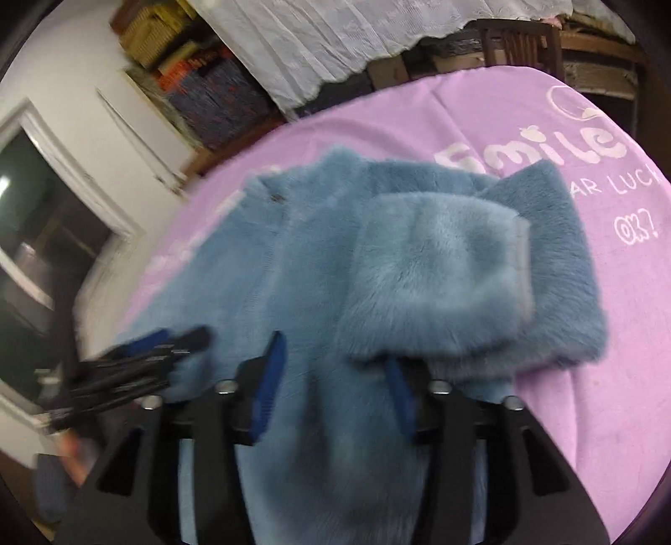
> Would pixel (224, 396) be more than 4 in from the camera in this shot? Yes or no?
No.
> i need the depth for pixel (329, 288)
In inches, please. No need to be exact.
Roughly 7 in from the viewpoint.
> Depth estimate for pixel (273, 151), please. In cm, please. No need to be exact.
48 cm.
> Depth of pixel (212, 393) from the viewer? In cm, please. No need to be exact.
7 cm from the camera.
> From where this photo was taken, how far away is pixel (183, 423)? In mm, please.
Maybe 62 mm.
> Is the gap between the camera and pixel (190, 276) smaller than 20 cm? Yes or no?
No.
